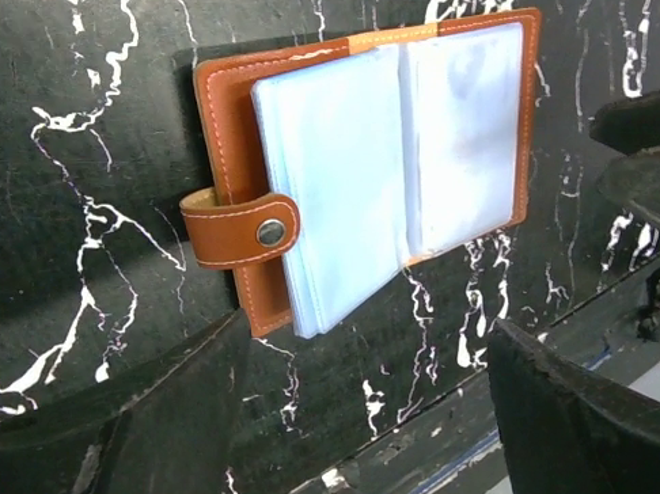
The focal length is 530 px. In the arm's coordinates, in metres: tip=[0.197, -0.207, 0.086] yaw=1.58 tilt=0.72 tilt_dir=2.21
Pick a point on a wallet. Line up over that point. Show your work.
Wallet: at (368, 152)
Going straight down, the gripper lands at: (290, 264)
Gap right in the image: about 0.040 m
Gap up in the image: about 0.030 m
Image right, in the arm's axes = (cos(yaw), sin(yaw)) = (cos(1.58), sin(1.58)) = (-0.009, 1.000)
Image up, in the arm's axes = (-sin(yaw), cos(yaw)) = (-1.000, -0.009)
Move = gap right * image right + gap up * image up = 0.040 * (-0.009, 1.000) + 0.030 * (-1.000, -0.009) = (-0.030, 0.040) m
New position = tip + move = (0.197, -0.207) + (-0.030, 0.040) = (0.167, -0.167) m
Length of the move = sqrt((-0.030)^2 + 0.040^2) = 0.050 m
Lined up already (within 0.02 m)? 0.050 >= 0.02, so no
